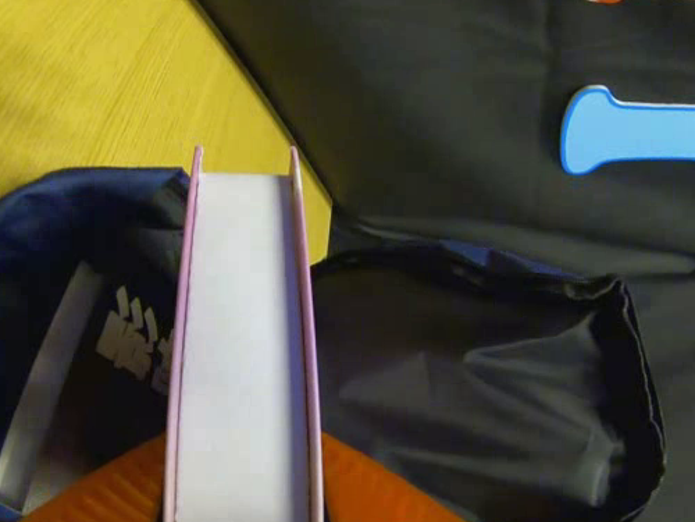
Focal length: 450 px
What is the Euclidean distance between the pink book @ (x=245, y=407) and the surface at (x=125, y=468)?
About 4.2 cm.
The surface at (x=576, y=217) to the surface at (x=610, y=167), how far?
About 14.5 cm.
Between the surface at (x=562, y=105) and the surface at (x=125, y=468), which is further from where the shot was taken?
The surface at (x=562, y=105).
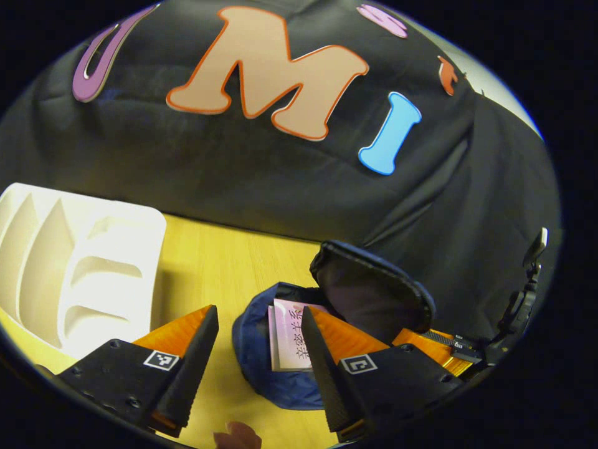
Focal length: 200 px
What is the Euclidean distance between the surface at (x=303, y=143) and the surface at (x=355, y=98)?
About 18.2 cm.
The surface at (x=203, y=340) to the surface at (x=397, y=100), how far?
About 63.6 cm.
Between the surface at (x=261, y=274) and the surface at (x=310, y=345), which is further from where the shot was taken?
The surface at (x=261, y=274).
